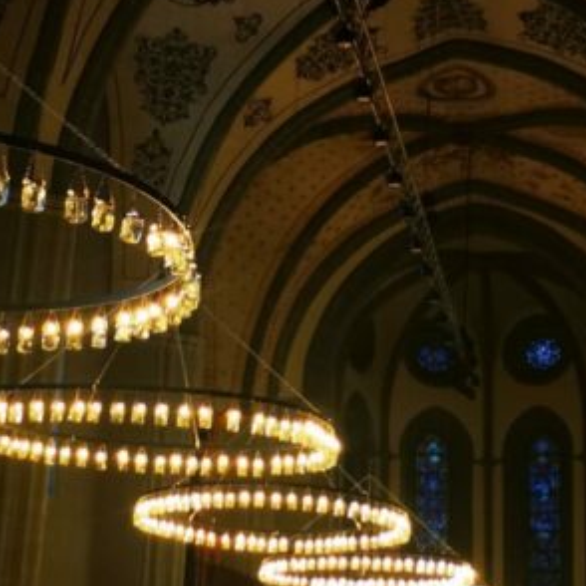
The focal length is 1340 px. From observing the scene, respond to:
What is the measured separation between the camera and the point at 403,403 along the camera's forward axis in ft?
116

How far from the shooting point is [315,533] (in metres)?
13.6

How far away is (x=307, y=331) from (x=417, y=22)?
868 centimetres

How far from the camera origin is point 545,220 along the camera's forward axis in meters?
26.6

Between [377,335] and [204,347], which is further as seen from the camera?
[377,335]

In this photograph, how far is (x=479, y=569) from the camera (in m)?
33.5

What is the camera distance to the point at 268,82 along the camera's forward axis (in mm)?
19806

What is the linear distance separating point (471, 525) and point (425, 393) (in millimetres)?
3646

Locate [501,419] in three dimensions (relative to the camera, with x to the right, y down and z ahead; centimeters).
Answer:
(541, 329, 3462)

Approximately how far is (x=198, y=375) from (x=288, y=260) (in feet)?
15.3

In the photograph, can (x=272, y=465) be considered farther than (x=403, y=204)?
No

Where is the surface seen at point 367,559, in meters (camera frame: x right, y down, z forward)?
(0.78, 2.78, 13.89)

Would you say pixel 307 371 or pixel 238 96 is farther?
pixel 307 371

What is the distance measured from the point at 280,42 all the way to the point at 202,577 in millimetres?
8439

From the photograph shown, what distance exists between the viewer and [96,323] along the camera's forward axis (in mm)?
7316

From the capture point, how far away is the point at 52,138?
1419 cm

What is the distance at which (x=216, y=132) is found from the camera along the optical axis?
60.7 ft

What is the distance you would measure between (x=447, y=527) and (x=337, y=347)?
8474 millimetres

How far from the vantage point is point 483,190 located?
2602cm

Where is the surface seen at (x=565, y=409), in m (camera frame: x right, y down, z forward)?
(6.97, 2.99, 34.13)

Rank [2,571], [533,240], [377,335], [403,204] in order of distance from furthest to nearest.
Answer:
1. [377,335]
2. [533,240]
3. [403,204]
4. [2,571]

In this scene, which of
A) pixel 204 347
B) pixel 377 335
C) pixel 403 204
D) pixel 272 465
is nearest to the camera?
pixel 272 465

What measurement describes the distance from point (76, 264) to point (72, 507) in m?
3.26
